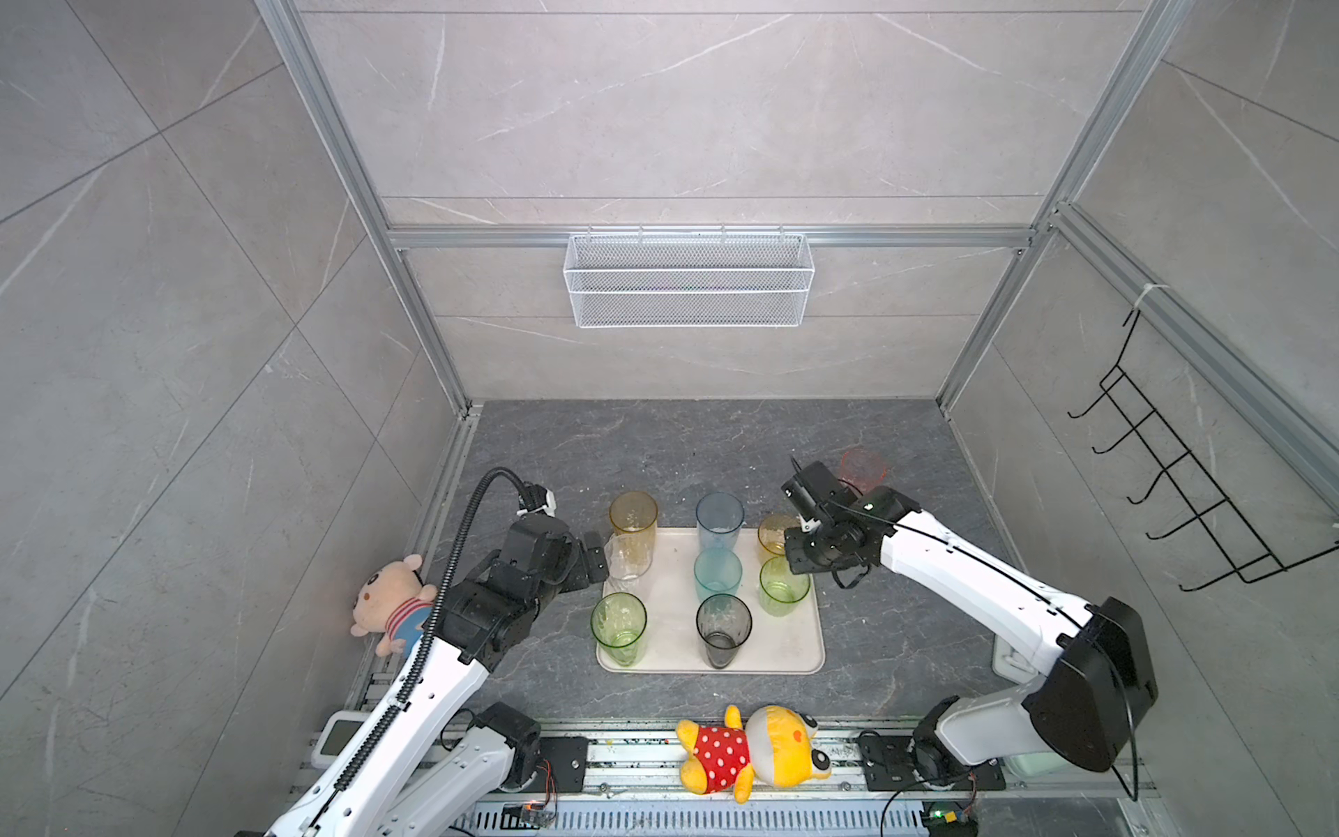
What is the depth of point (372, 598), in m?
0.845
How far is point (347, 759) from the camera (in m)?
0.417
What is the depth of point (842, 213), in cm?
92.4
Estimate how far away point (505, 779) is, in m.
0.635
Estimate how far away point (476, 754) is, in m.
0.600
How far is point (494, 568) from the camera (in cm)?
55.2
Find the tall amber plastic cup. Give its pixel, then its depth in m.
(633, 533), 0.860 m
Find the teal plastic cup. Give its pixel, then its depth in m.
(716, 570), 0.917 m
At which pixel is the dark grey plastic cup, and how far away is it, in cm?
(724, 623), 71.9 cm
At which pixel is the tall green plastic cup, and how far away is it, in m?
(618, 628), 0.851 m
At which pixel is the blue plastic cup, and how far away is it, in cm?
(721, 513), 90.3 cm
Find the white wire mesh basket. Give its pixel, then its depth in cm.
(633, 289), 90.0 cm
